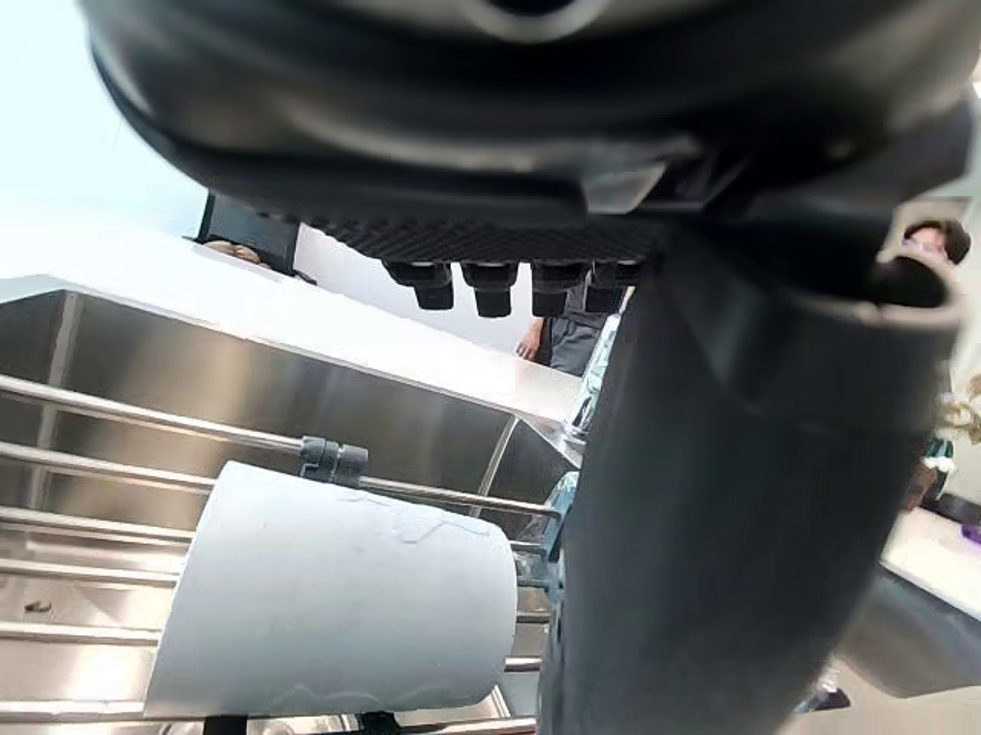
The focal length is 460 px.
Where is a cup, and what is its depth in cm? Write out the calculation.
Pixel: (330, 599)
Endpoints: (176, 582), (506, 657)
Apparent span = √((506 − 176)² + (657 − 582)²) = 338 px
Real span ≈ 10.2 cm
Depth = focal length × real span ÷ apparent span = 460 × 10.2 ÷ 338 = 13.9 cm
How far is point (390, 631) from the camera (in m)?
0.141
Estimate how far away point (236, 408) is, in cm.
35.9
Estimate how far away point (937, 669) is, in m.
0.377
